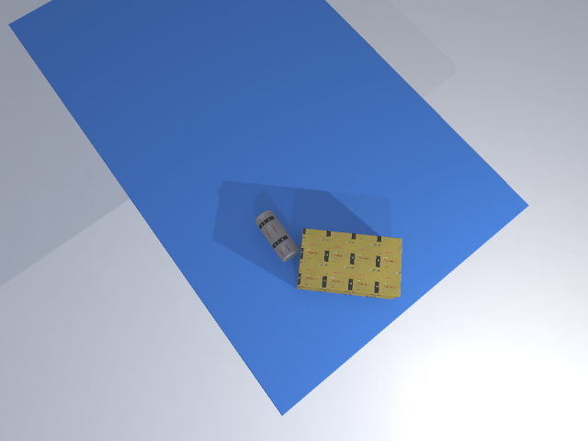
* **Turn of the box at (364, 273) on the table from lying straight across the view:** 6°
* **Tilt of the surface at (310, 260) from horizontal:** 0°
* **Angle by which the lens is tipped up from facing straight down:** 16°
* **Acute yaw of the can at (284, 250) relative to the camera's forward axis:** 34°
